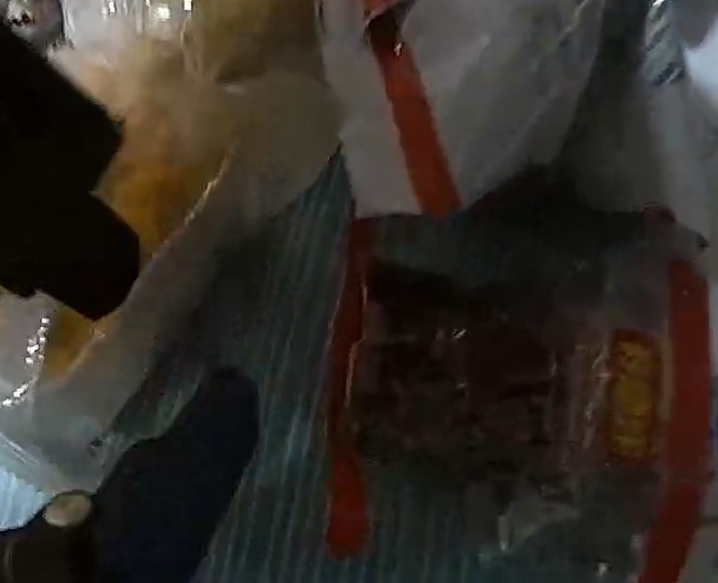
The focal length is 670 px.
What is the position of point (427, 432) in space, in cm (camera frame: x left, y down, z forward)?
(-1.4, 3.0, 13.7)

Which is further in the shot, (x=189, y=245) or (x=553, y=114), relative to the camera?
(x=189, y=245)

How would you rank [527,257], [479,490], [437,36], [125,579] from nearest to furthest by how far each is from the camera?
1. [125,579]
2. [437,36]
3. [479,490]
4. [527,257]

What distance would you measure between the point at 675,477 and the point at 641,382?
0.074ft

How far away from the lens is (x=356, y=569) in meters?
0.13

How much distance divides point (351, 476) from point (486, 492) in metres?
0.03

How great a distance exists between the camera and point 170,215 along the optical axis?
0.453 feet

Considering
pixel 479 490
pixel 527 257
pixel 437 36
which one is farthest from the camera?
pixel 527 257

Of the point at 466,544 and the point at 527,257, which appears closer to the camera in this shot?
the point at 466,544

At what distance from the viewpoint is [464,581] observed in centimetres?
12.5

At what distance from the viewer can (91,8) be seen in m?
0.15

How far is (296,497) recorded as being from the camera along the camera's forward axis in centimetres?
13.8

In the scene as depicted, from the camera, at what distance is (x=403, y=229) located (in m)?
0.16

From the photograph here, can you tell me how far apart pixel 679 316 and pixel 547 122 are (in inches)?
2.34

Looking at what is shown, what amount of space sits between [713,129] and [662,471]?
0.327ft

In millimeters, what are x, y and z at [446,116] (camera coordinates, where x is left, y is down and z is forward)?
(-14, -29, 106)

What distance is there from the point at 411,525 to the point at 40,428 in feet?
0.25

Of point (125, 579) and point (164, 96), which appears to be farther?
point (164, 96)

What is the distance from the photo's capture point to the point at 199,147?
14.4cm

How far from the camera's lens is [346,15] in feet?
0.37

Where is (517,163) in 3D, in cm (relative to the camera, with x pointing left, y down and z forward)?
(-2.9, -2.3, 11.7)

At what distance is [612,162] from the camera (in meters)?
0.13

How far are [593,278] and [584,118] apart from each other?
41 millimetres
